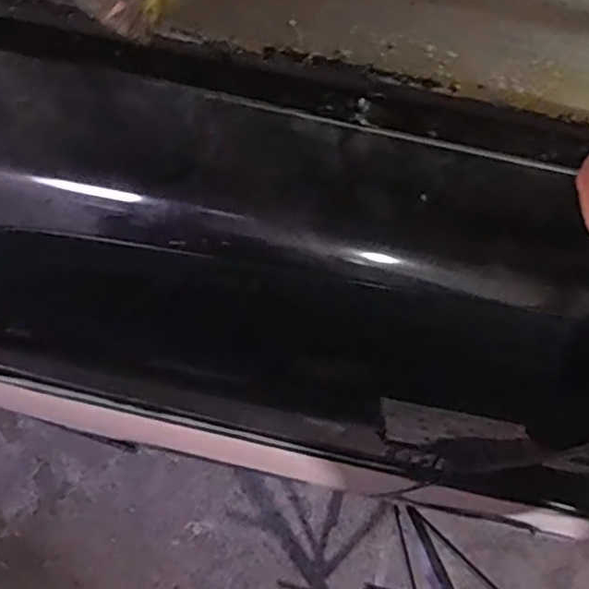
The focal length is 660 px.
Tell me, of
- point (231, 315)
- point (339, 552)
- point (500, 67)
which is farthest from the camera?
point (339, 552)

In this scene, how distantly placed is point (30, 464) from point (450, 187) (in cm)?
204.7

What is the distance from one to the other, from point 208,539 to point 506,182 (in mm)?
1929

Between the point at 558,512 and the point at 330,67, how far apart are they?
0.726 meters

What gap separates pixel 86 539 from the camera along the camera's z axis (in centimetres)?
211.7

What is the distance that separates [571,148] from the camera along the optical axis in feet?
1.508

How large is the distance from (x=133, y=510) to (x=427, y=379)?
1.359 m

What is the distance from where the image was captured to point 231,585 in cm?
211.4

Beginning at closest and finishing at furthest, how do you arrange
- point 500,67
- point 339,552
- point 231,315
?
point 500,67 → point 231,315 → point 339,552

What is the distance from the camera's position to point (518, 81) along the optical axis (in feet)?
1.484

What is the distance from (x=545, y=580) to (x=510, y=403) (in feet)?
4.318

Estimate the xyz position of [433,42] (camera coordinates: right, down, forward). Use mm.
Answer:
(98, -178, 453)

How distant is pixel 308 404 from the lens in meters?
1.055

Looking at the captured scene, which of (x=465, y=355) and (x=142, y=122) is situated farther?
(x=465, y=355)

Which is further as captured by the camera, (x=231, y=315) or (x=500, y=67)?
(x=231, y=315)

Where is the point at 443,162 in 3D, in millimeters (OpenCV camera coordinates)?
(103, -92, 447)

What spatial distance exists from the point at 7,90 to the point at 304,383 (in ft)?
2.298

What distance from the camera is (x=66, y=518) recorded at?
212.8 centimetres

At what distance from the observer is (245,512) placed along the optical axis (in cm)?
213.3

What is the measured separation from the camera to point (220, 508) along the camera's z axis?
2.136 meters

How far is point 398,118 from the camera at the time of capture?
0.463 m

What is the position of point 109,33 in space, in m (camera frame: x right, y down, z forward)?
(-0.135, -0.190, 0.467)

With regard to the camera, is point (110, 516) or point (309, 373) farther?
point (110, 516)
